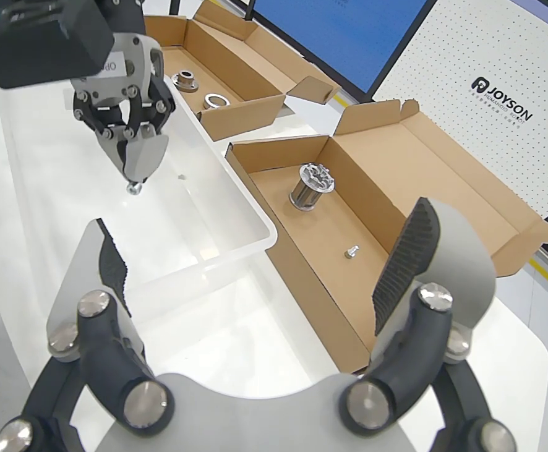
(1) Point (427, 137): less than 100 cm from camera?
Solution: Yes
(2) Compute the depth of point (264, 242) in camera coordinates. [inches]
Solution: Around 11.6 in
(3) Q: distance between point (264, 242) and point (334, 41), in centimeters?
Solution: Around 230.5 cm
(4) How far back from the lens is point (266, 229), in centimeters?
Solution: Around 30.8 cm
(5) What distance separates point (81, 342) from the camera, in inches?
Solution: Around 3.0 in
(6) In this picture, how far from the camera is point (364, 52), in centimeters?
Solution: Around 198.9 cm
